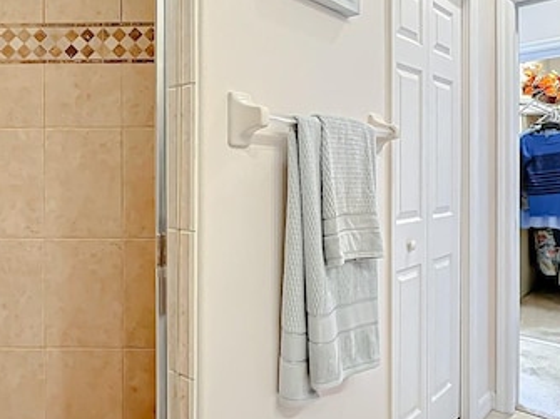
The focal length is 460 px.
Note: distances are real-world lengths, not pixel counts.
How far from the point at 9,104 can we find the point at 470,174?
2008mm

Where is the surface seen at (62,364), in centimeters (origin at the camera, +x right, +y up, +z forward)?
(-86, -60, 179)

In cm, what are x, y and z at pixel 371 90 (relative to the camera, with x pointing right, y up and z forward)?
(29, 38, 148)

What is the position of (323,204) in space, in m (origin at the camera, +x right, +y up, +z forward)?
(0.10, 0.02, 1.16)

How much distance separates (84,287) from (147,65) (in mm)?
903

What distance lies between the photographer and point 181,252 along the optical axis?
0.98 m

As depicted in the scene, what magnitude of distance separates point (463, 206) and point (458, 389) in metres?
0.86

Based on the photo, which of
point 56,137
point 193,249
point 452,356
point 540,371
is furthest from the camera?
point 540,371

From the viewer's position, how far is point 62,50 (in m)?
1.67

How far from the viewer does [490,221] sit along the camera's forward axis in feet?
7.90

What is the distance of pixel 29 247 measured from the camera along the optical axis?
5.69ft

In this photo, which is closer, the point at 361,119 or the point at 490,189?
the point at 361,119

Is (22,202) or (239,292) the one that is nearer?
(239,292)

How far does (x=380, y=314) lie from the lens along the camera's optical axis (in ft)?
5.12

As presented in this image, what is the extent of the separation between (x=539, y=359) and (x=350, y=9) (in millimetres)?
2848

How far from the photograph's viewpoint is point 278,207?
115cm

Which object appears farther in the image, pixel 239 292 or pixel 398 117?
pixel 398 117

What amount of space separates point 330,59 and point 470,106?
1162mm

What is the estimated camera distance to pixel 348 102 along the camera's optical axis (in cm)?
138

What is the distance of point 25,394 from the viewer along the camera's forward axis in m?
1.78

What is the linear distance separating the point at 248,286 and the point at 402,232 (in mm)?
877

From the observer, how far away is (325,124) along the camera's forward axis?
1168mm

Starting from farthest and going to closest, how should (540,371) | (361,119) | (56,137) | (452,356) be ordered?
1. (540,371)
2. (452,356)
3. (56,137)
4. (361,119)
